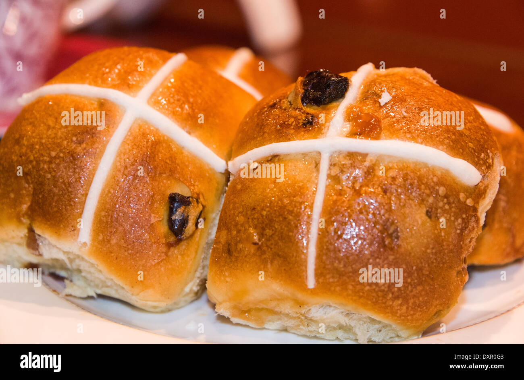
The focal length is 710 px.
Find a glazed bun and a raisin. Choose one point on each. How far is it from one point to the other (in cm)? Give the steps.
Glazed bun: at (354, 206), depth ≈ 18.3 cm
Raisin: at (323, 87), depth ≈ 20.1 cm
Gap in the image plane ≈ 3.4 cm
Depth gap = 20.1 - 18.3 = 1.8 cm
Total distance = √(gap in the image plane² + depth gap²) = √(3.4² + 1.8²) = 3.8 cm
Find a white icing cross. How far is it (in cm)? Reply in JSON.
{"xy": [358, 147], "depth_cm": 18.9}
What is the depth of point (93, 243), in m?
0.197
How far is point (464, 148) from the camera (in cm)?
19.2
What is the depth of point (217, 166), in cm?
21.2
